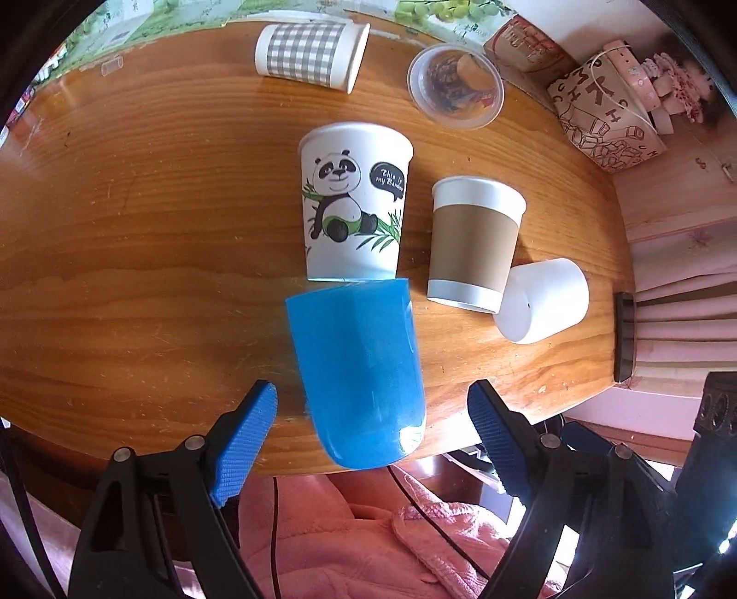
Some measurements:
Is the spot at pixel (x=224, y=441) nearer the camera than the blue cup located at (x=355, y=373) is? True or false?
true
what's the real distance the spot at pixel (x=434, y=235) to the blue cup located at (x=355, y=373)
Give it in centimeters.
My estimate is 10.9 cm.
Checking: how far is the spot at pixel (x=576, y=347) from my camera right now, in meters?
The camera is 0.279 m from the spot at pixel (x=576, y=347).
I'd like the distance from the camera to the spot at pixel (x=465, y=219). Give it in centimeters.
I'd say 16.5 cm.
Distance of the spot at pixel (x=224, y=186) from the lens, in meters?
It's roughly 0.169 m from the lens.
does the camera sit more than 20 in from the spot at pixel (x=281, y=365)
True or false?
false
